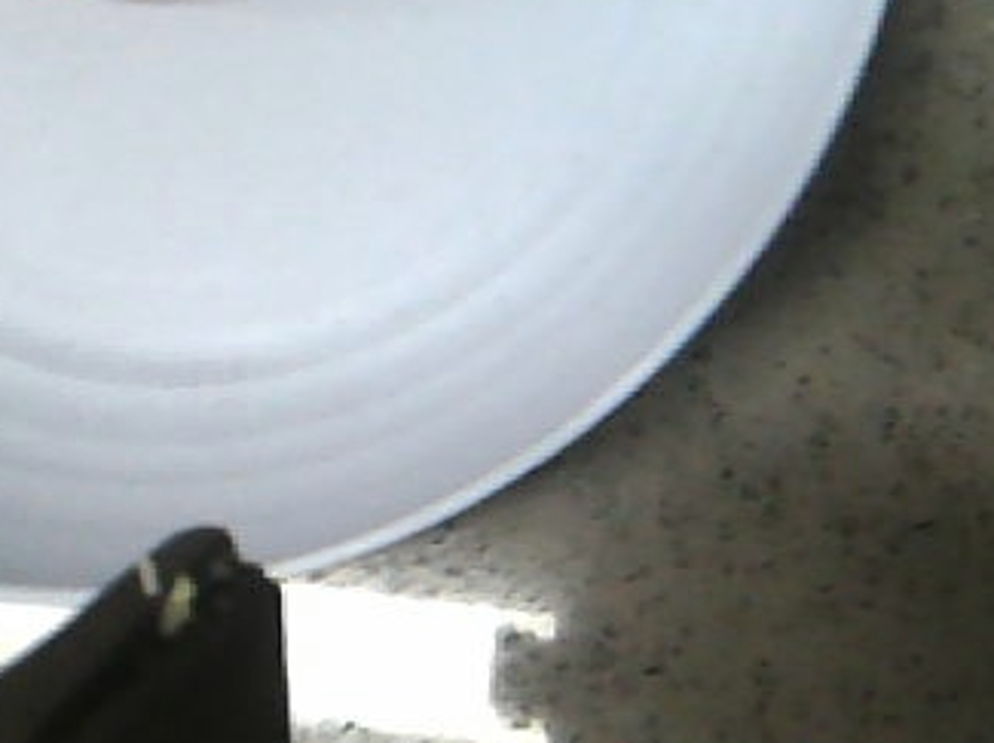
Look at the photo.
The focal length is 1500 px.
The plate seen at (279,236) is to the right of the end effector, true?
no
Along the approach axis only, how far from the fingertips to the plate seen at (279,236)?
129 mm
